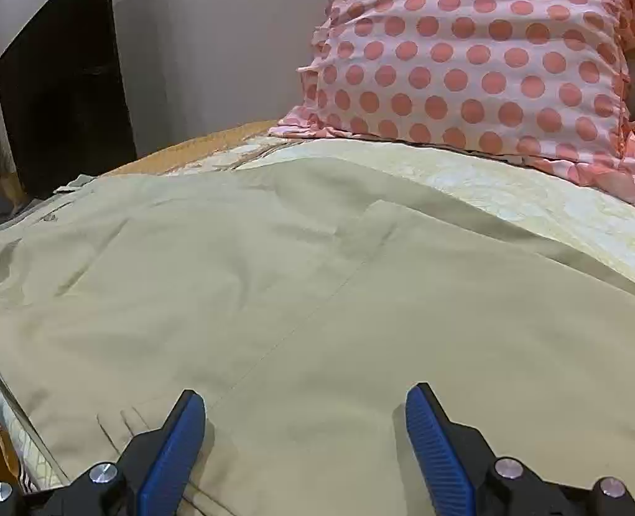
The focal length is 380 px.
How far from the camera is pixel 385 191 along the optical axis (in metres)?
0.236

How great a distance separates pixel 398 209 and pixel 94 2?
34.04 inches

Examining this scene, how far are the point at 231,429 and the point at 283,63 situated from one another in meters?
0.696

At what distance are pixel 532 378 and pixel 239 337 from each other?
0.114 meters

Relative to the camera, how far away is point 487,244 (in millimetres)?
176

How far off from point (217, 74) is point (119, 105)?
226 mm

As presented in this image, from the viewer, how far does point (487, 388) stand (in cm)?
11.8

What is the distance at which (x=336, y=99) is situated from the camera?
48.8 cm

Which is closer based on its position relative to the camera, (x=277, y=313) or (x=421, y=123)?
(x=277, y=313)

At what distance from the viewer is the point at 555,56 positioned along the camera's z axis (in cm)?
31.9

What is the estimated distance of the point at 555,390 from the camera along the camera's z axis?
11.3 cm

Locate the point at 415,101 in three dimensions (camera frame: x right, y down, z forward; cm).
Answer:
(11.5, -18.7, 41.8)

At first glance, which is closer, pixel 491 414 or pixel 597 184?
pixel 491 414

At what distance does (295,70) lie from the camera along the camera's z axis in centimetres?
65.7

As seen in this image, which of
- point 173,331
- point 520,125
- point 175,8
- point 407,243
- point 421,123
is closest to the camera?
point 173,331

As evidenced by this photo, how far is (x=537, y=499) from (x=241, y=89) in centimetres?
82.1

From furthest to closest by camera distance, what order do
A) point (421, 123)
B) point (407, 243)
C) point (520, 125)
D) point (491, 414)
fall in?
point (421, 123) > point (520, 125) > point (407, 243) > point (491, 414)

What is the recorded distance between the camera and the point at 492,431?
0.343ft

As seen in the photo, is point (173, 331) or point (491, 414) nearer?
point (491, 414)

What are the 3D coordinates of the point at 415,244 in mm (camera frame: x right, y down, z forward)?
(48, -7, 184)

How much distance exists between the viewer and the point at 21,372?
0.426ft

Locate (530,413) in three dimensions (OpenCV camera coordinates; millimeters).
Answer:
(72, 50, 107)

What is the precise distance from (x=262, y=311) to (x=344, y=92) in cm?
39.9
